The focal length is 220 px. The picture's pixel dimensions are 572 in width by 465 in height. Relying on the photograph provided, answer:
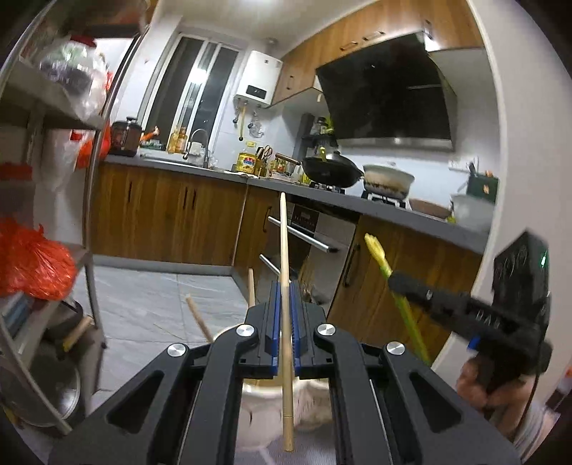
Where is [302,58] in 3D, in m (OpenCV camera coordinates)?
(0.168, -1.506, 1.433)

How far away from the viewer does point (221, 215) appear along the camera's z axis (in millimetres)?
1553

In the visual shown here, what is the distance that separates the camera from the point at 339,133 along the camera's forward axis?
1469mm

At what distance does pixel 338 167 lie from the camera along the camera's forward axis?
1.099 metres

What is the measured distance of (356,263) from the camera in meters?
0.671

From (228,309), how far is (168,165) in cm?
100.5

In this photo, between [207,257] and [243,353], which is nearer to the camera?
[243,353]

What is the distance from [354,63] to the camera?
3.191 feet

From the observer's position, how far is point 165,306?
1104mm

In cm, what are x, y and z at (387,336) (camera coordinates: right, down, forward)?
(29.5, 28.8, 52.8)

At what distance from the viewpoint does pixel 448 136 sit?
2.529ft

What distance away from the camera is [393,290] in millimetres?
169

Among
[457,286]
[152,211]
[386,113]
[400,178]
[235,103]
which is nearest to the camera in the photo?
[457,286]

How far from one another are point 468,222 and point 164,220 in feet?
5.267

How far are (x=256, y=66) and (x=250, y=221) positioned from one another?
1.528 metres

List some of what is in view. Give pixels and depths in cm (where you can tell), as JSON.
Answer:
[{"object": "wooden chopstick", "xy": [285, 257], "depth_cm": 14.5}, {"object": "white ceramic jar", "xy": [257, 411], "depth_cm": 12.3}, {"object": "oven", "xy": [314, 232], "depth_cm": 87.4}, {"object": "cloth-covered table", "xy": [286, 454]}, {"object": "utensil", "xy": [375, 250]}, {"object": "wok", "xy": [330, 171], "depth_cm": 112.7}]

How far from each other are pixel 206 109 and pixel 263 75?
658mm

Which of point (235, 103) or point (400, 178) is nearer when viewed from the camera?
point (400, 178)
